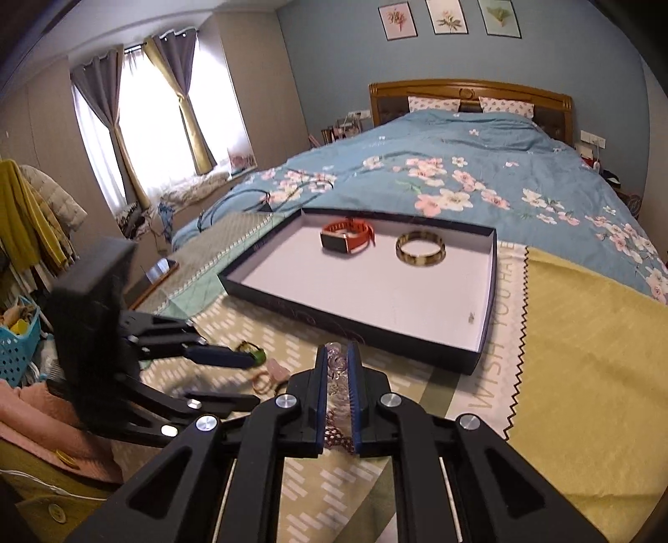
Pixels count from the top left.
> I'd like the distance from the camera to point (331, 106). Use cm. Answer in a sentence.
From the lens, point (331, 106) is about 221.3 cm away.
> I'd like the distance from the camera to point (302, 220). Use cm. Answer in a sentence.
In camera coordinates, point (302, 220) has a depth of 40.6 cm.
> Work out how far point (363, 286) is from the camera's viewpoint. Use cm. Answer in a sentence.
Along the camera's viewing axis, point (363, 286) is 27.2 cm out.
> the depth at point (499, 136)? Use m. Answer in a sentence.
From where the picture was taken, point (499, 136) is about 1.099 m away.
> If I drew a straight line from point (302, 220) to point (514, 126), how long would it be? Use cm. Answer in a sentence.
The distance separating point (302, 220) and point (514, 126) is roughly 168.9 cm.
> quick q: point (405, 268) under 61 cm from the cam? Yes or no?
yes
